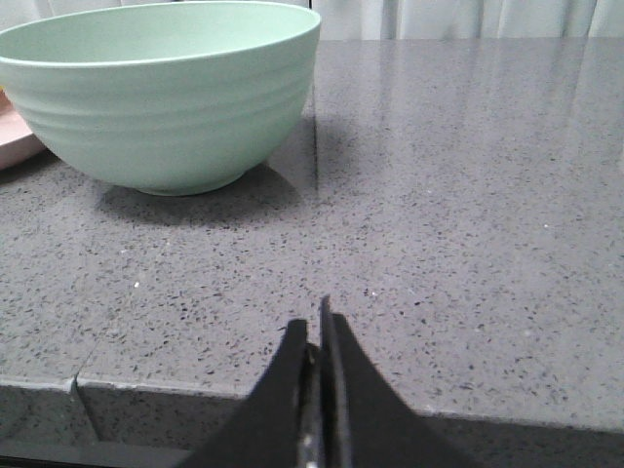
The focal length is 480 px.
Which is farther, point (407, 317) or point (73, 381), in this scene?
point (407, 317)

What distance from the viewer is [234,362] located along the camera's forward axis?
0.192 metres

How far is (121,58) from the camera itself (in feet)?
1.227

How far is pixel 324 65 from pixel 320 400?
0.543 meters

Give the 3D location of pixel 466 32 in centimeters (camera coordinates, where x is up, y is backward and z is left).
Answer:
(27.0, -68.7, -22.4)

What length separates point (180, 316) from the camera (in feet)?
0.708

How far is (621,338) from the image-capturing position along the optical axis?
0.195 m

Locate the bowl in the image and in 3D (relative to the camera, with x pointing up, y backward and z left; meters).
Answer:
(161, 92), at (0.062, -0.228, 0.070)

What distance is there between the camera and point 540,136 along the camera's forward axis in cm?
37.7

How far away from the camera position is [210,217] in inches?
11.32

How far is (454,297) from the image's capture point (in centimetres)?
21.9

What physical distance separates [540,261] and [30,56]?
1.079 ft

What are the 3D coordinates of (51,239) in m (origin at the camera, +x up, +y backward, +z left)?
(-0.009, -0.273, 0.145)

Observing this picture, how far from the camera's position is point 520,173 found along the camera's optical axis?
1.062ft

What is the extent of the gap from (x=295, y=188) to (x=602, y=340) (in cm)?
18.9

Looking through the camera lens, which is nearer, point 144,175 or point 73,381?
point 73,381

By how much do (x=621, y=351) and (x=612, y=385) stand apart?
2.0 cm

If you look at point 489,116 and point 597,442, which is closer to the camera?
point 597,442
